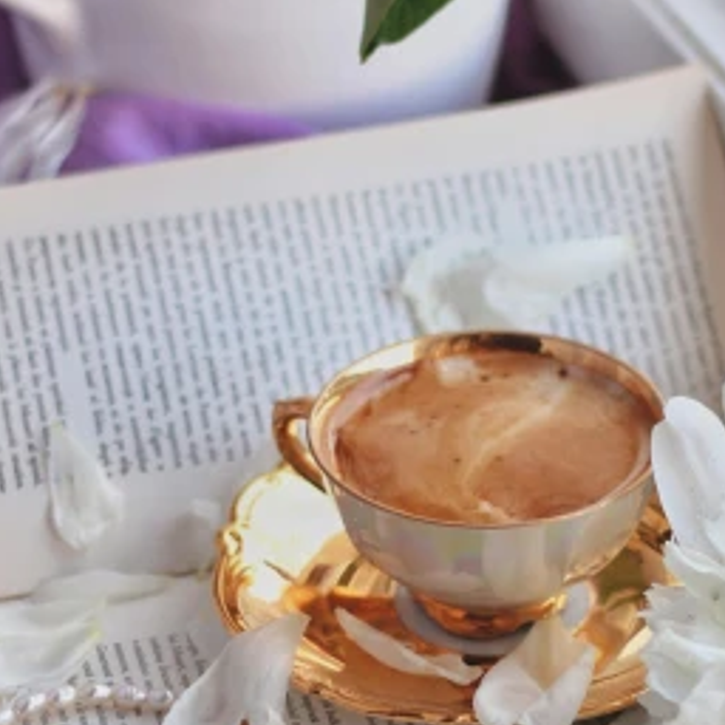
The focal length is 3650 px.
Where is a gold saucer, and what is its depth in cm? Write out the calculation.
Pixel: (335, 581)
Edges: (216, 576), (641, 649)
Size in the image = sqrt((641 - 216)^2 + (649 - 576)^2) = 431 px
Actual size: about 10.1 cm
Depth = focal length * actual size / size in the image = 3650 * 10.1 / 431 = 85.5 cm
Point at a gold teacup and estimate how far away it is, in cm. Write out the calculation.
Pixel: (471, 550)
Edges: (276, 431), (624, 545)
Size in the image = sqrt((624 - 276)^2 + (545 - 431)^2) = 366 px
Actual size: about 8.2 cm
Depth = focal length * actual size / size in the image = 3650 * 8.2 / 366 = 81.8 cm
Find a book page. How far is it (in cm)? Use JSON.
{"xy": [256, 307], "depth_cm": 92.0}
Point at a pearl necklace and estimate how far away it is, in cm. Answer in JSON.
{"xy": [38, 712], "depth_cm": 83.2}
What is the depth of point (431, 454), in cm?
83.1
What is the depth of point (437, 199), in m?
0.940
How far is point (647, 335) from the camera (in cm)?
93.1
